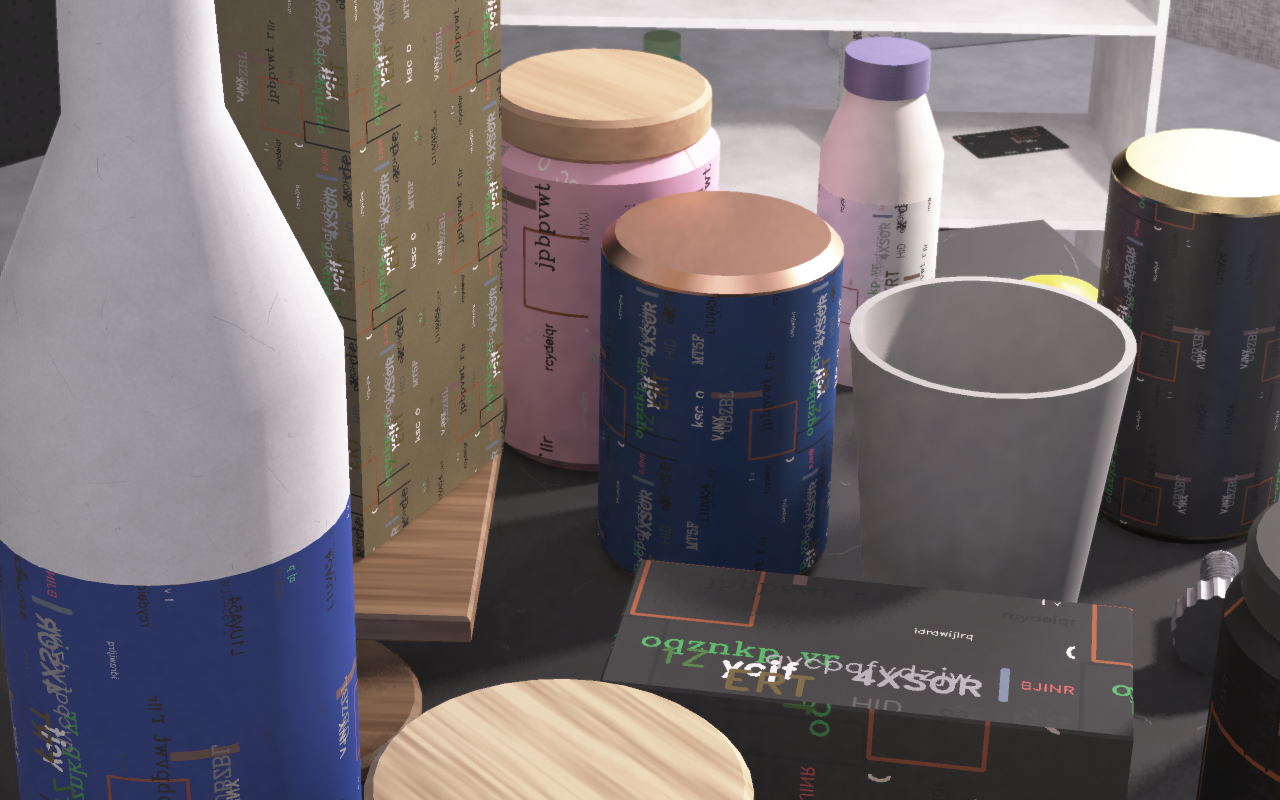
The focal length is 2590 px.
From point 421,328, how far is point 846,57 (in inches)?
11.08

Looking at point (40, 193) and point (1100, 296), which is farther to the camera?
point (1100, 296)

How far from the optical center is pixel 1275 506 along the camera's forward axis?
628 millimetres

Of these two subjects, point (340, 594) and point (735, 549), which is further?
point (735, 549)

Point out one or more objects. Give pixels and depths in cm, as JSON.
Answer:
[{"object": "cup", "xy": [984, 453], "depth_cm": 69.5}]

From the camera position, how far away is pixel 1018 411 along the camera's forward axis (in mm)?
687

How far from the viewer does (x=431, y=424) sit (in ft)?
2.271

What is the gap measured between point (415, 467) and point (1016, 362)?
186mm

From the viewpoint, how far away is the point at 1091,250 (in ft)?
7.332

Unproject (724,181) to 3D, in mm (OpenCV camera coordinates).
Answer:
(69, -178, 2107)

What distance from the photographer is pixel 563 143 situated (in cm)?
82.7

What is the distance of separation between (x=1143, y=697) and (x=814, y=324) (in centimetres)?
14.7

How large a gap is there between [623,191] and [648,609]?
0.201 metres

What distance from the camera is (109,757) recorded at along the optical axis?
1.772 ft

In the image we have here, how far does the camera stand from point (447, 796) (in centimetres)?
54.1

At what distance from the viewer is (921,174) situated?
0.908m

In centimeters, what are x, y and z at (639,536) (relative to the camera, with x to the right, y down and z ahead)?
(0.0, 4.2, 80.4)

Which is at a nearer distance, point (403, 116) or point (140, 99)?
point (140, 99)
